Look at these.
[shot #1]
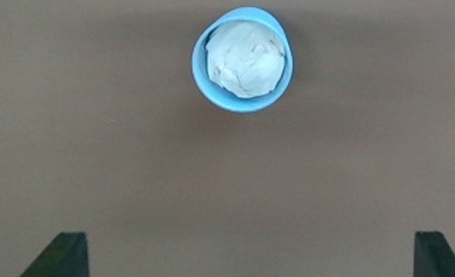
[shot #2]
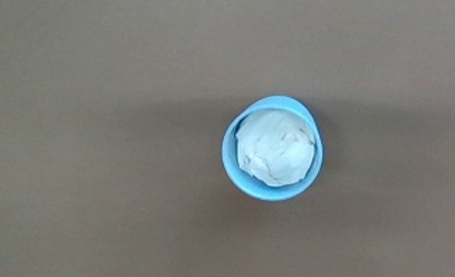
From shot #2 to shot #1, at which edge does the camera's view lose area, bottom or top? top
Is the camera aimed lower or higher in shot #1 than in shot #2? lower
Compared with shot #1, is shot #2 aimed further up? yes
